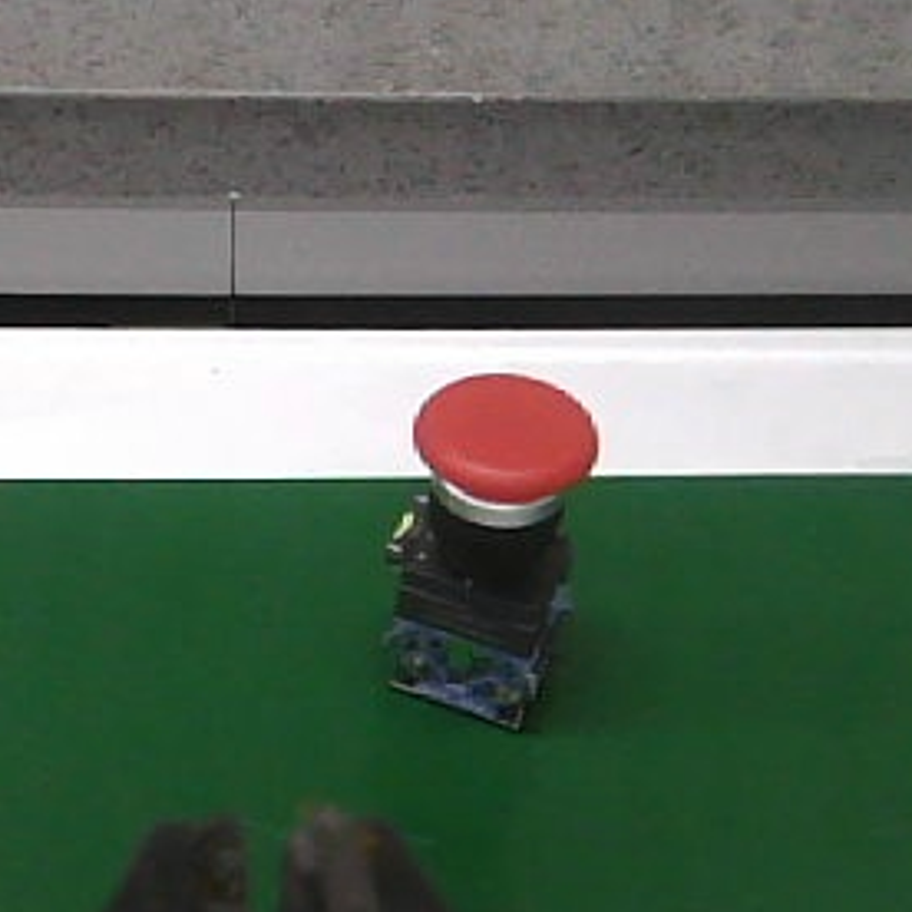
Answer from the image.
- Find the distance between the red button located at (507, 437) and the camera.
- approx. 0.341 meters
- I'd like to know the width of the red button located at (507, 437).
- approx. 0.038 meters
